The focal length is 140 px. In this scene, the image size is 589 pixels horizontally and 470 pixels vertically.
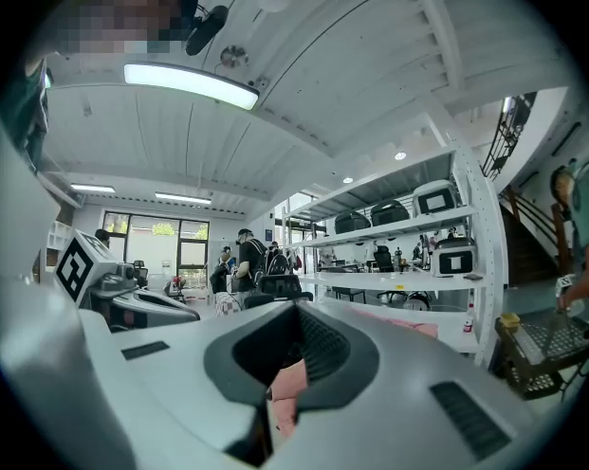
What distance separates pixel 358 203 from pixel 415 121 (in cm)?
122.4

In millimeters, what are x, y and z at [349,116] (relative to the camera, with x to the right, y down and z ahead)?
(670, -1473, 1395)

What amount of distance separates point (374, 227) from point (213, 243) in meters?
4.639

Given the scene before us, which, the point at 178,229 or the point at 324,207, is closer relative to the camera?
the point at 324,207

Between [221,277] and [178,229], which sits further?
[178,229]

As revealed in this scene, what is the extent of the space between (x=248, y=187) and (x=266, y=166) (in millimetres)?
928

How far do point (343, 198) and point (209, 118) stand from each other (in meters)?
1.905

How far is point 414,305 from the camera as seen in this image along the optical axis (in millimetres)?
1155

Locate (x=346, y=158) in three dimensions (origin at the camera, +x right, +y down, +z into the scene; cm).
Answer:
(75.9, -112.0, 187.9)

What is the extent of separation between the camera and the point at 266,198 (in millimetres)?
3481

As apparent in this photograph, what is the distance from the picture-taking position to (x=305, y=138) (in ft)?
5.481

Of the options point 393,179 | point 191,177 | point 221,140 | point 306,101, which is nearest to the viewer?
point 393,179

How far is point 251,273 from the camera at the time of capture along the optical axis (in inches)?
58.13

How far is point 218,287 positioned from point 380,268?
3068 mm

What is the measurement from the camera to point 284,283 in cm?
98.4

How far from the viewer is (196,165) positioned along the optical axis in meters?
2.182

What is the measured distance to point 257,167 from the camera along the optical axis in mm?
2451

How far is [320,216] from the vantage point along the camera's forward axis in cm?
209.1

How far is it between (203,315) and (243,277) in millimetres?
2136

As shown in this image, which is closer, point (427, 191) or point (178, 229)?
point (427, 191)

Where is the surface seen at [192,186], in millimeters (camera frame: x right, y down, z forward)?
(-2037, -959, 2436)

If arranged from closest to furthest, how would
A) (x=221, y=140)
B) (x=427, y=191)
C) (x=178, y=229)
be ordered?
(x=427, y=191), (x=221, y=140), (x=178, y=229)

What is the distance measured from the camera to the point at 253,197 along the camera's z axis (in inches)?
129.98
